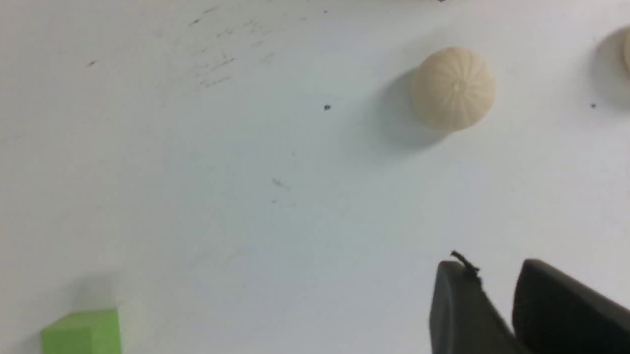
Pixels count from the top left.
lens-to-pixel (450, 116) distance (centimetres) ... 27.8
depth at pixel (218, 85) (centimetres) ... 32.4
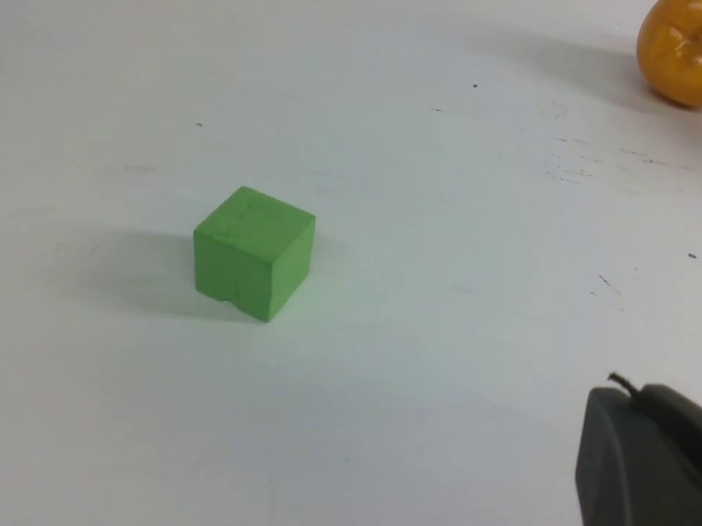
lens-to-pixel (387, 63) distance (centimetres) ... 44.4
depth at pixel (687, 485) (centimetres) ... 8.6
